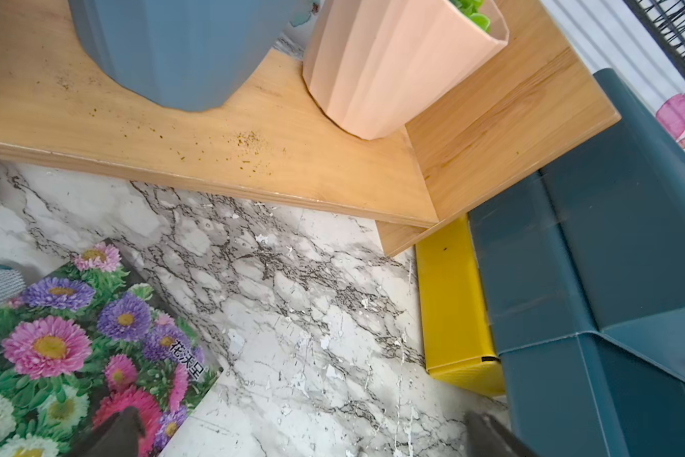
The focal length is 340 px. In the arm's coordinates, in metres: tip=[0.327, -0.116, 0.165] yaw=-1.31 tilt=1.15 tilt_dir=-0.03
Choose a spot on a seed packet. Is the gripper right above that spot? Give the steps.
Seed packet: at (28, 362)
Where the gripper would land: (163, 456)
Gap right in the image ≈ -0.077 m
Gap up in the image ≈ 0.035 m
Image right, in the arm's axes = (cos(yaw), sin(yaw)) = (cos(-1.31), sin(-1.31)) = (0.258, -0.966)
Image up, in the arm's axes = (-sin(yaw), cos(yaw)) = (0.966, 0.258)
Move = gap right × image right + gap up × image up = -0.077 × (0.258, -0.966) + 0.035 × (0.966, 0.258) = (0.014, 0.083) m
New position = tip + move = (0.327, -0.116) + (0.014, 0.083) = (0.341, -0.033) m
Distance to move = √(0.014² + 0.083²) = 0.084 m
Lined up (within 0.02 m)? 0.084 ≥ 0.02, so no
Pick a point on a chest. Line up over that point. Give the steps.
Chest: at (600, 267)
Where the gripper would land: (163, 456)
Gap right in the image ≈ 0.231 m
Gap up in the image ≈ 0.104 m
Image right, in the arm's axes = (cos(yaw), sin(yaw)) = (cos(-1.31), sin(-1.31)) = (0.258, -0.966)
Image up, in the arm's axes = (-sin(yaw), cos(yaw)) = (0.966, 0.258)
Move = gap right × image right + gap up × image up = 0.231 × (0.258, -0.966) + 0.104 × (0.966, 0.258) = (0.160, -0.196) m
New position = tip + move = (0.327, -0.116) + (0.160, -0.196) = (0.487, -0.312) m
Distance to move = √(0.160² + (-0.196)²) = 0.253 m
Lined up before moving (within 0.02 m)? 0.253 ≥ 0.02, so no
